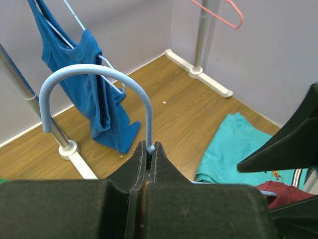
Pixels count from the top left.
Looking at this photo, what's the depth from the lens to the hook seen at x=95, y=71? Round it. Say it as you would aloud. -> Nine centimetres.
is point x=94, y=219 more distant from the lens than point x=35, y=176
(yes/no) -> No.
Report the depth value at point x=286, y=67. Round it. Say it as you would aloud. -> Sixty centimetres.
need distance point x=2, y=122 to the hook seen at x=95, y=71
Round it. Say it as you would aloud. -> Seventy centimetres.
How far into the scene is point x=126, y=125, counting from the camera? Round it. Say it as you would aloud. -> Sixty-six centimetres.
